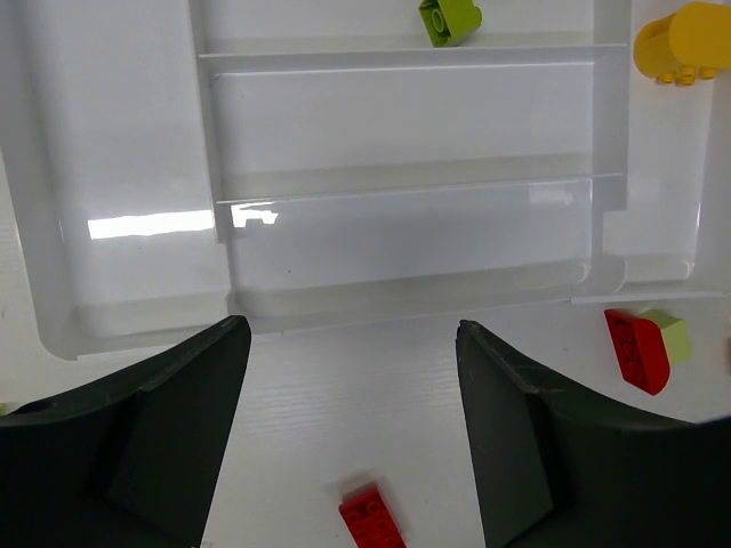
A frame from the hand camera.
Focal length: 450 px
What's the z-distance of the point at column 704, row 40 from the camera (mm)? 288
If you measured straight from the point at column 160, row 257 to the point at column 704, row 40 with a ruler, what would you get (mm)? 379
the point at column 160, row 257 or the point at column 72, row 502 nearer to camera point at column 72, row 502
